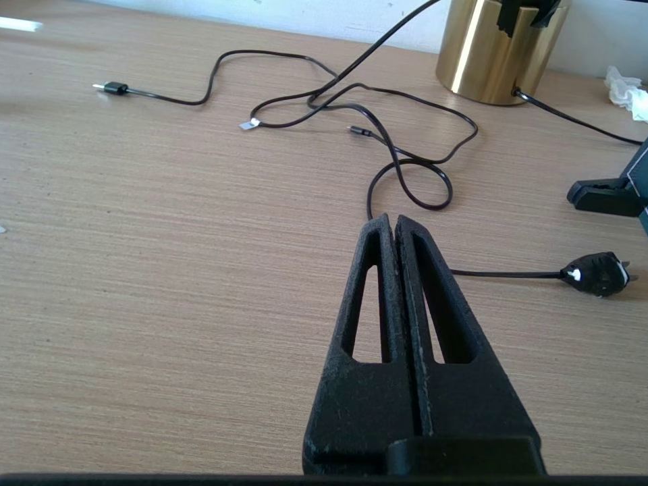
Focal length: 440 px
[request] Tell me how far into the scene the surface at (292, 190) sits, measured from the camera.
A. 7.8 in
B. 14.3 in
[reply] B.
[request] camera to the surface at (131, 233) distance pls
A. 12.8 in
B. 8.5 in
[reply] A.
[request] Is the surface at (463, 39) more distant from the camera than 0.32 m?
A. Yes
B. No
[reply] A.
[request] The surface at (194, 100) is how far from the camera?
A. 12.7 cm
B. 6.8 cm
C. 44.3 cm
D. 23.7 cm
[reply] C.
